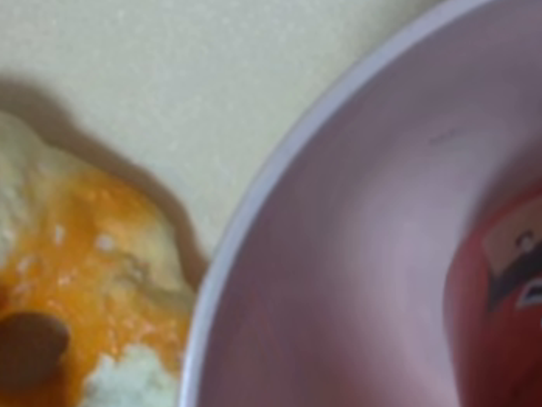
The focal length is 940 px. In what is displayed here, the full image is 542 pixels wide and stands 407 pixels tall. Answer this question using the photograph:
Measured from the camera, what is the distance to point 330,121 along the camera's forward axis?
0.134 metres

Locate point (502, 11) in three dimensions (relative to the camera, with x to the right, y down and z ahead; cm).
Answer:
(3.4, -2.8, 13.8)

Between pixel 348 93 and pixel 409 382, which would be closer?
pixel 348 93

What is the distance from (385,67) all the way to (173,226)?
0.091 metres

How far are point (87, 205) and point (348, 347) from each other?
6.1 centimetres

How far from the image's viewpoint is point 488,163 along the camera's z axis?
19.2 cm

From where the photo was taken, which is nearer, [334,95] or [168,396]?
[334,95]

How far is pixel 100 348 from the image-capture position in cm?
19.9

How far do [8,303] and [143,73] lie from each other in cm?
5.5

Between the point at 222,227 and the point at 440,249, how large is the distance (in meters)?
0.049

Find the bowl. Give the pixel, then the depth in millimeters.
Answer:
(323, 378), 190 millimeters

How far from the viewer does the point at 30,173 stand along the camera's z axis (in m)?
0.193

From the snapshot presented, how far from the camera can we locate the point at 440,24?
128 mm

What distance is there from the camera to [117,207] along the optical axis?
0.201 m

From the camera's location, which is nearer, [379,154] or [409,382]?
[379,154]

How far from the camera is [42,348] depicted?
20.5 cm

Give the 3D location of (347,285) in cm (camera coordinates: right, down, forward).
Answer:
(1.6, 1.7, 19.3)

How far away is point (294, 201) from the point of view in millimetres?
155
